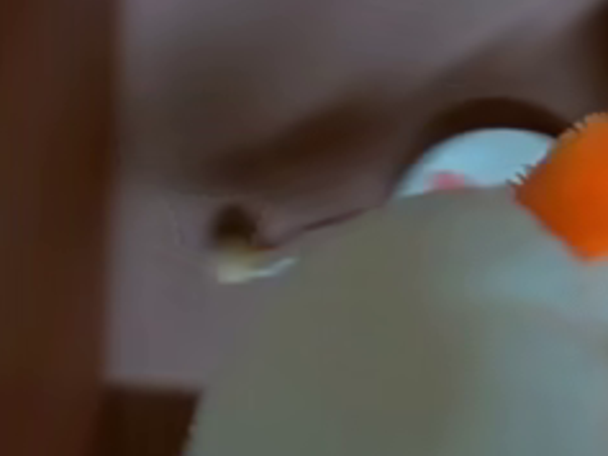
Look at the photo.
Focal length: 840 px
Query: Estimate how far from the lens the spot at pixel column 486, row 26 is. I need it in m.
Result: ~0.18 metres.
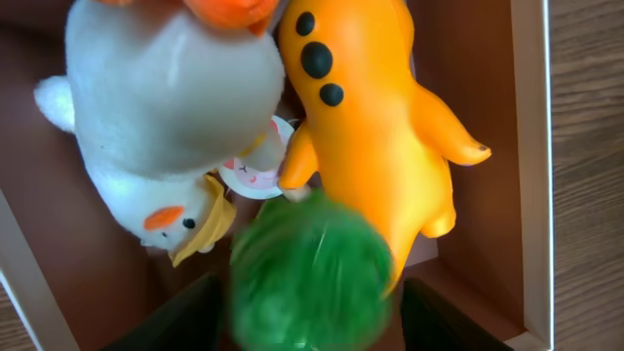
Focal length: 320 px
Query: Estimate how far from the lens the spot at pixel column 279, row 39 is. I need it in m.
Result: ~0.13 metres.
